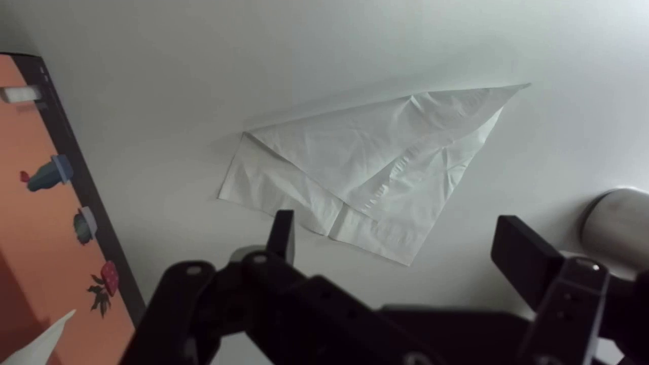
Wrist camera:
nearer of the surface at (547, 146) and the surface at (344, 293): The surface at (344, 293).
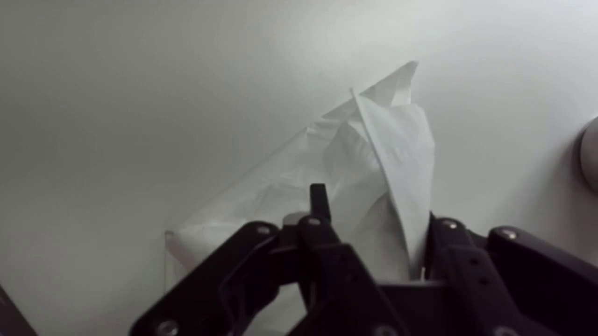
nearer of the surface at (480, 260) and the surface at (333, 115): The surface at (480, 260).
